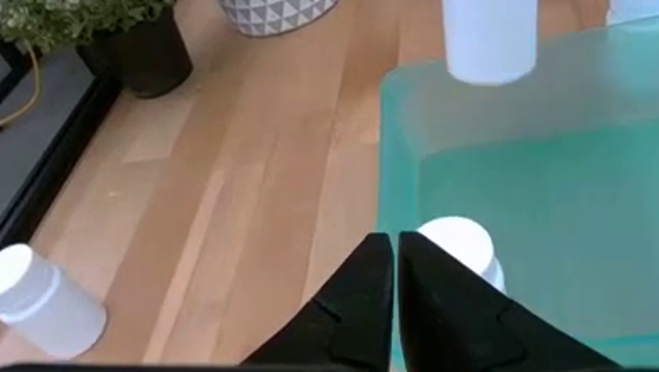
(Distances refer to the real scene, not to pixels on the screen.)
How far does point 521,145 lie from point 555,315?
0.398ft

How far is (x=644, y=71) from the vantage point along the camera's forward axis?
1.010 ft

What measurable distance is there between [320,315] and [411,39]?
42.9 centimetres

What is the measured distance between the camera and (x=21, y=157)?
2.503 m

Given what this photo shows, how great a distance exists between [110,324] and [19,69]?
132.92 inches

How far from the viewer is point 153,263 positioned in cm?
37.3

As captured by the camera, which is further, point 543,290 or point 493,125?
point 493,125

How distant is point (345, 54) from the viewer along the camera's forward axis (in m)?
0.485

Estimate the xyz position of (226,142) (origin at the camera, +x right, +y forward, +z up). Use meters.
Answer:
(-0.084, 0.446, 0.036)

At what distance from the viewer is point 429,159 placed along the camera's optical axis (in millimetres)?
360

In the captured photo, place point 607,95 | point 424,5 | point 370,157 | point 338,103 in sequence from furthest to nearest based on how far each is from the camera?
point 424,5
point 338,103
point 370,157
point 607,95

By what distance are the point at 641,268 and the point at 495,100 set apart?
0.126 m

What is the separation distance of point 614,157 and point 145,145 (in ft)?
1.207

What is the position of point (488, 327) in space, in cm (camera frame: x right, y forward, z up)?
(2.0, 6.7, -1.7)

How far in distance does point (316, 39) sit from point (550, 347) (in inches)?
19.02

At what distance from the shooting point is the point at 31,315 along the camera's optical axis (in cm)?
31.0

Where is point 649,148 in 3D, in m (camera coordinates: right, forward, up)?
(0.188, 0.312, 0.022)

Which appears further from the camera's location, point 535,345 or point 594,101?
point 594,101

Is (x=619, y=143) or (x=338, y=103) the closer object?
(x=619, y=143)

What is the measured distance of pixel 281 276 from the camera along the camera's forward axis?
331 mm

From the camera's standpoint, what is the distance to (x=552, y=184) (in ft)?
1.037

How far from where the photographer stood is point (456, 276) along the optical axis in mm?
83

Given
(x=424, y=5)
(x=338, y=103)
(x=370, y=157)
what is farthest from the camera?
(x=424, y=5)
